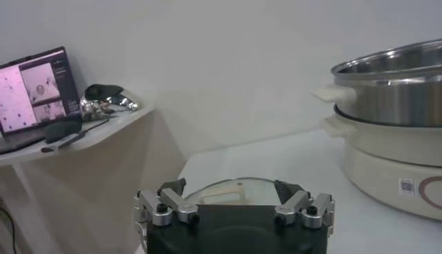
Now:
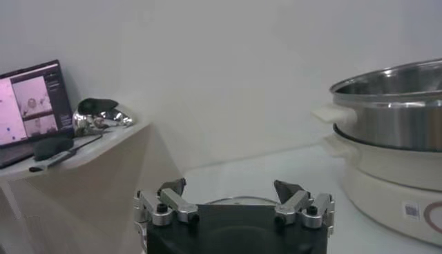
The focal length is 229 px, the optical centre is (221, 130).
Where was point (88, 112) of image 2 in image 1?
[95, 98]
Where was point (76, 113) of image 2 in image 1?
[83, 99]
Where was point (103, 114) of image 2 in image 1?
[109, 99]
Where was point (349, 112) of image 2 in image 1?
[349, 91]
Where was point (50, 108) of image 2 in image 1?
[57, 94]
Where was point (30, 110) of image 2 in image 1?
[39, 96]
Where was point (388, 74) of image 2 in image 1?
[391, 55]
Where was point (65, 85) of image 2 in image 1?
[72, 72]
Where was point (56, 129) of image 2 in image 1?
[64, 115]
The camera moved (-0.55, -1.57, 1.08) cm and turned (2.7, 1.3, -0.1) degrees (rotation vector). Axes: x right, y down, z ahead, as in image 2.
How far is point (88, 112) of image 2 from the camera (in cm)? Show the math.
Match in image 1: (95, 98)
Lens distortion: small
Without the rotation = (95, 98) rotated by (-2.7, -1.3, 0.1) degrees = (89, 108)
Disparity in y = 108 - 112 = -4 px, too small to triangulate
Estimated depth ≈ 73.8 cm
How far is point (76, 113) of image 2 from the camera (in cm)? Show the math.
Match in image 1: (83, 99)
Lens distortion: small
Without the rotation = (83, 99) rotated by (-2.7, -1.3, 0.1) degrees = (77, 109)
Disparity in y = 109 - 113 = -4 px, too small to triangulate
Estimated depth ≈ 74.9 cm
